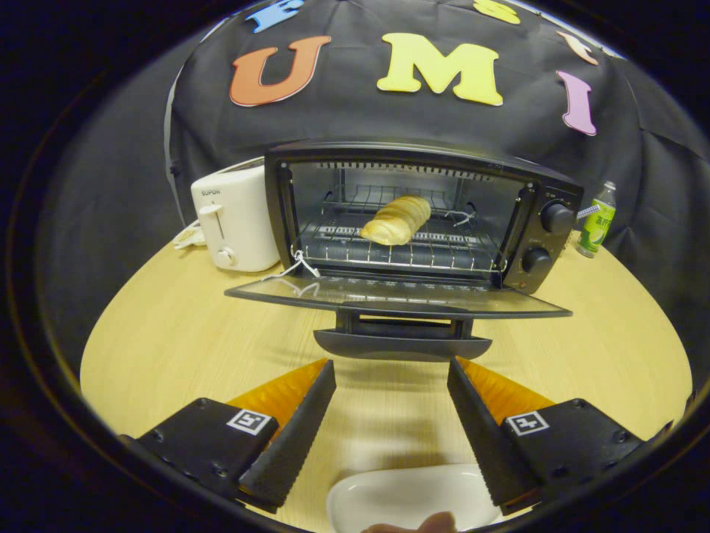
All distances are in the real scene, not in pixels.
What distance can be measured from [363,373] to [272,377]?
8.6 cm

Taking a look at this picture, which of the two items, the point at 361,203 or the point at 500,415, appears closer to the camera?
the point at 500,415

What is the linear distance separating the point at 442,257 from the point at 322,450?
25.7 centimetres

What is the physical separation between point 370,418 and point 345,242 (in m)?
0.230

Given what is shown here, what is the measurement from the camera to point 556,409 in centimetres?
5.2

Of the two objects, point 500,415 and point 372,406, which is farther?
point 372,406

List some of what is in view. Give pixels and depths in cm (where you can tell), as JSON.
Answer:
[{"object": "tabletop", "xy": [174, 348]}, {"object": "long pale golden bread roll", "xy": [398, 219]}, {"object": "white pop-up toaster", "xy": [235, 217], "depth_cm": 27.3}, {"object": "wire rack", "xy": [433, 252]}, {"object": "toaster oven door", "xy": [396, 296]}, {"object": "small green bottle", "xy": [597, 221], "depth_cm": 29.0}]

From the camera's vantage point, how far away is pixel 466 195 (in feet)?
1.203

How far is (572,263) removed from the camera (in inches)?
12.29

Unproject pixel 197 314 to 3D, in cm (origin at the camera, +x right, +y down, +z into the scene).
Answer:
(-21.3, 6.9, 26.7)

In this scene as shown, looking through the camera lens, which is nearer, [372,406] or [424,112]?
[372,406]

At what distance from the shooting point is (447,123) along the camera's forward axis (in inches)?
18.37

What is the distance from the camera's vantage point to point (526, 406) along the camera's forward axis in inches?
2.63

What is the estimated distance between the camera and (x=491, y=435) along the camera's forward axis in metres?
0.056

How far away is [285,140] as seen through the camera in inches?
20.85

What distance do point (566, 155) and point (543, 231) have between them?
0.594 metres

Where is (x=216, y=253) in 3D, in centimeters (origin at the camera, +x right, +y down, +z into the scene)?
(-20.7, -2.4, 31.7)

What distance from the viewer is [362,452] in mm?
130
